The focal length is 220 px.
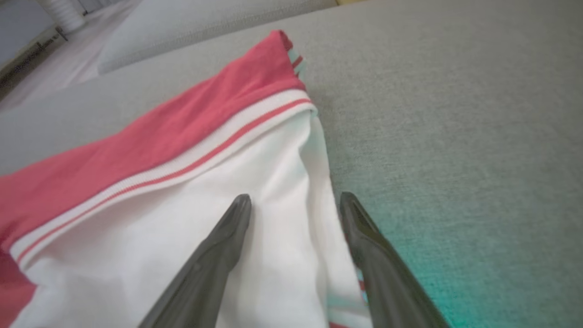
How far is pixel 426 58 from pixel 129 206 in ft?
0.705

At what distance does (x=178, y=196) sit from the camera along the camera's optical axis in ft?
0.386

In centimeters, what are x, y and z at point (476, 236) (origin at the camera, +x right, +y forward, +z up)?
(7.8, 9.2, -2.3)

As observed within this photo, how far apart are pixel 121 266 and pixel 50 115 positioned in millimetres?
262

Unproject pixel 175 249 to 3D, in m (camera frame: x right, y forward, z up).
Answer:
(-0.054, 0.104, -0.031)

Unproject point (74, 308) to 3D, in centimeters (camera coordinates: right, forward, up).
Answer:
(-9.9, 9.7, -5.8)

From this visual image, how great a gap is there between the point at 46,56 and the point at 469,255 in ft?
11.101

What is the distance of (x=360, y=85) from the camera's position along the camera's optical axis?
0.153m

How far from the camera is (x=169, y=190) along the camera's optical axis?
12.0cm

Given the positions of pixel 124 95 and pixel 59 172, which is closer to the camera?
pixel 59 172

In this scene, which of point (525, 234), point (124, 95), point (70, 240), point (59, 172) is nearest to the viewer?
point (525, 234)

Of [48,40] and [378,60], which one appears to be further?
[48,40]

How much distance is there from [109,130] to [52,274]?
12.3cm

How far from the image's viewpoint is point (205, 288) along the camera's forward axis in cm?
6.6

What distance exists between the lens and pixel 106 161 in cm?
13.6

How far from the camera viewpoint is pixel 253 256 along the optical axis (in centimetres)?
9.3

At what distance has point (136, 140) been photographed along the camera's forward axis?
0.136 meters

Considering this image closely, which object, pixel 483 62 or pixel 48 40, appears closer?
pixel 483 62

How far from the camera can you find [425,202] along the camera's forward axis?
0.103 m

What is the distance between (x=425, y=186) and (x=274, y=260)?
7.8cm

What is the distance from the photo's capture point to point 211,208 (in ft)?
0.360

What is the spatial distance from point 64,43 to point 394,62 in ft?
11.095

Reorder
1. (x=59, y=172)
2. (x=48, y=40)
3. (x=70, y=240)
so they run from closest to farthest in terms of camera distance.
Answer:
1. (x=70, y=240)
2. (x=59, y=172)
3. (x=48, y=40)
